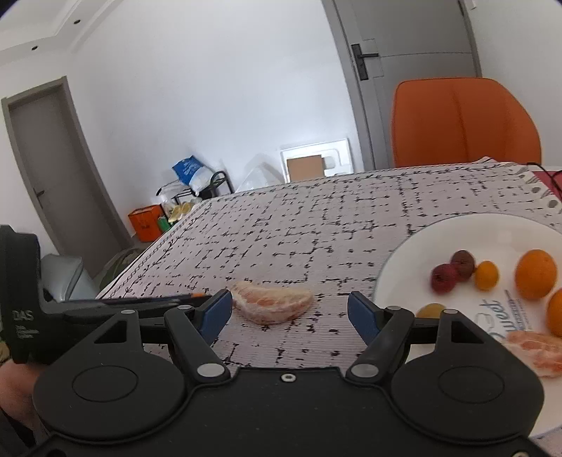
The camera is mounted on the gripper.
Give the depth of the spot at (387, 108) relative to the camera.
roughly 1.37 metres
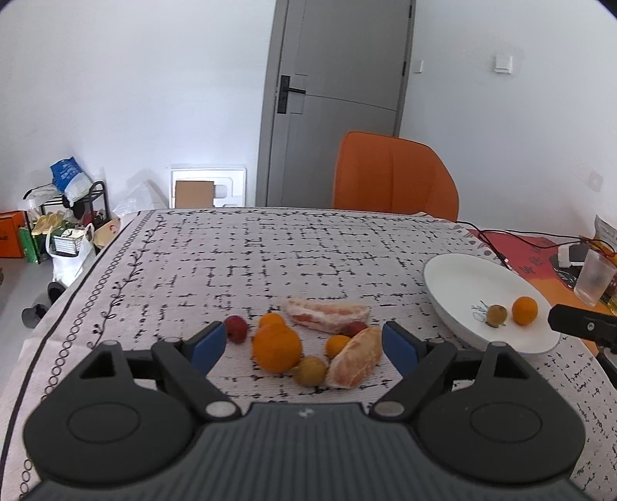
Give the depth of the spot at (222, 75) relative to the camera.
roughly 1.33 metres
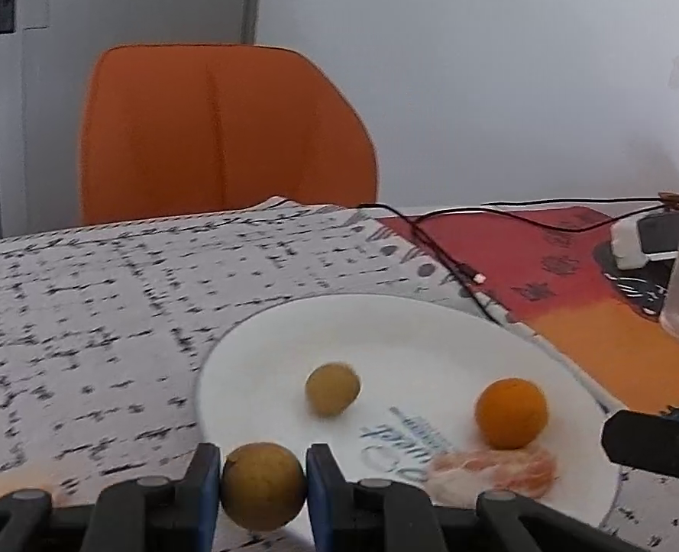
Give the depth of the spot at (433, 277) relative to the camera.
roughly 0.46 metres
